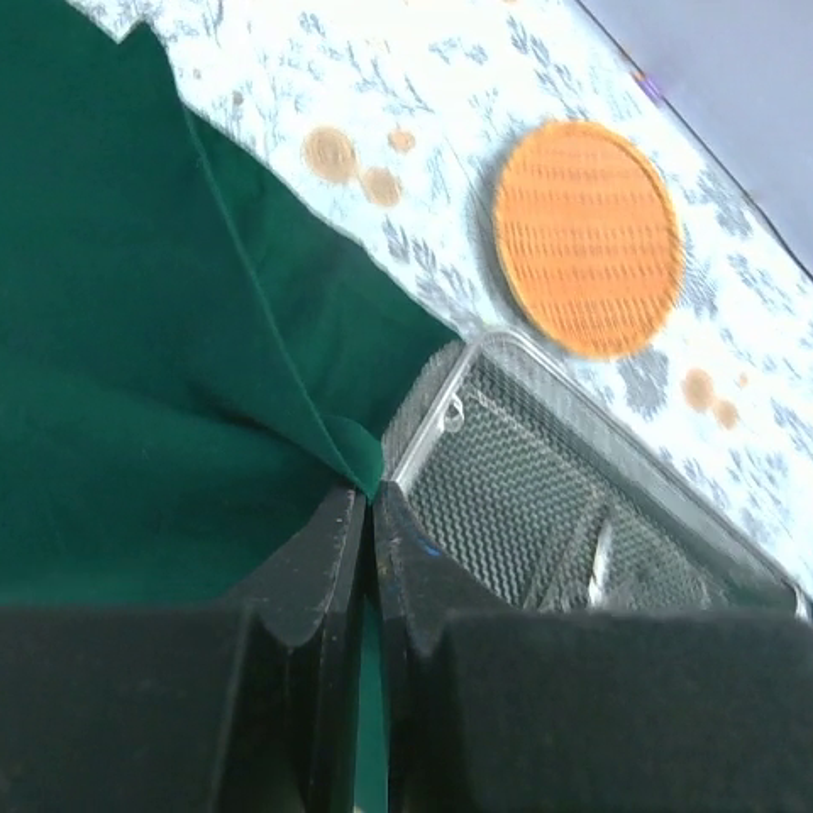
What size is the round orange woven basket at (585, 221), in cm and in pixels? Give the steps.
Physical size ≈ 17.7 cm
Edge pixels: (564, 122), (611, 356)
Size in the image = √((611 − 564)² + (356 − 122)²) = 239 px
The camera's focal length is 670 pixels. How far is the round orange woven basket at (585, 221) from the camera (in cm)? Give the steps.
Depth = focal length × physical size ÷ size in the image = 670 × 17.7 ÷ 239 = 49.6 cm
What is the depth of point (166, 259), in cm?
35.4
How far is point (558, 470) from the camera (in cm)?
48.6
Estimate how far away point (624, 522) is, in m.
0.507
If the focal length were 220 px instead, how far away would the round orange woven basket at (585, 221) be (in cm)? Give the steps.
Depth = focal length × physical size ÷ size in the image = 220 × 17.7 ÷ 239 = 16.3 cm
